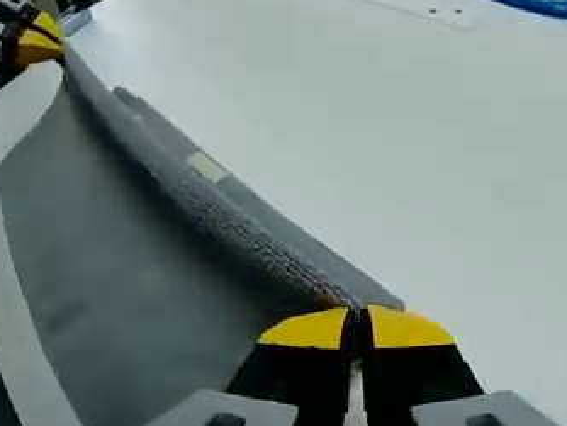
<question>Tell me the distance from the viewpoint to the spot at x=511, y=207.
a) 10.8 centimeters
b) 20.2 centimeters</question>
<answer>b)</answer>
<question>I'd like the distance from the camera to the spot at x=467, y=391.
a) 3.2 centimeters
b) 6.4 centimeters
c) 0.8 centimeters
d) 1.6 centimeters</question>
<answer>b)</answer>
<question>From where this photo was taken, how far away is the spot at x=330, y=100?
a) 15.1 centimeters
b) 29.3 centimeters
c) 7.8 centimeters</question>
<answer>b)</answer>
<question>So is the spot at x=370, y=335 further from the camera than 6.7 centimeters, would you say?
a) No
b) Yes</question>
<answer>b)</answer>
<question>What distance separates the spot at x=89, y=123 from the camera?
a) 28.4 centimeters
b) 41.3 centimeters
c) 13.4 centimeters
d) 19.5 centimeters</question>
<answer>a)</answer>
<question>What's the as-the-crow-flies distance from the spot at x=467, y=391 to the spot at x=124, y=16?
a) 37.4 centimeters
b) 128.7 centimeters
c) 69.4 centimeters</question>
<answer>c)</answer>
